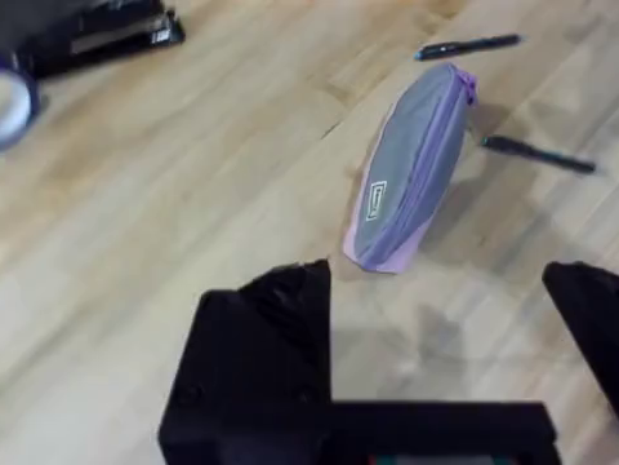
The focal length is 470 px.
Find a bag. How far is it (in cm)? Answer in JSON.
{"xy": [417, 153], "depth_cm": 43.4}
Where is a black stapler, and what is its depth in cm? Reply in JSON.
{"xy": [121, 27], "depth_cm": 51.4}
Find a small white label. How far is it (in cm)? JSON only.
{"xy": [379, 186], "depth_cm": 46.0}
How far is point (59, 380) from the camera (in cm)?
45.4
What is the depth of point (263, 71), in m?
0.554
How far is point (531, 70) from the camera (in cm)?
57.7
